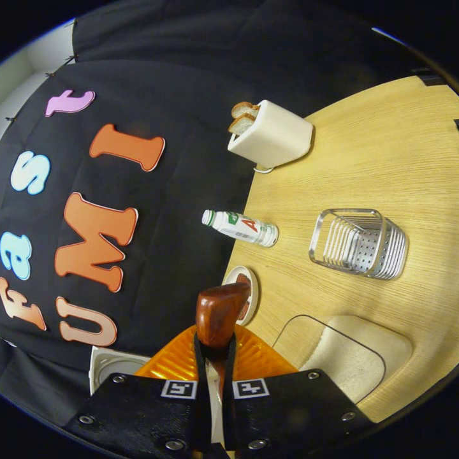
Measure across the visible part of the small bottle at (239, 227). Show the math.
True span ≈ 18.2 cm
Edge pixels: (202, 215), (276, 239)
Span in pixels = √((276 − 202)² + (239 − 215)²) = 78 px
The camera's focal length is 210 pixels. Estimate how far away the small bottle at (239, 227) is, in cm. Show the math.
Distance = focal length × true span ÷ span in pixels = 210 × 18.2 ÷ 78 = 49.0 cm
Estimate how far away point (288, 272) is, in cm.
40.2
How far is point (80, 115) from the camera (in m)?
0.57
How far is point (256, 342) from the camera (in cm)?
10.8
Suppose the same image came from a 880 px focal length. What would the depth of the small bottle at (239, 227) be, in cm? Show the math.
Distance = focal length × true span ÷ span in pixels = 880 × 18.2 ÷ 78 = 205.3 cm
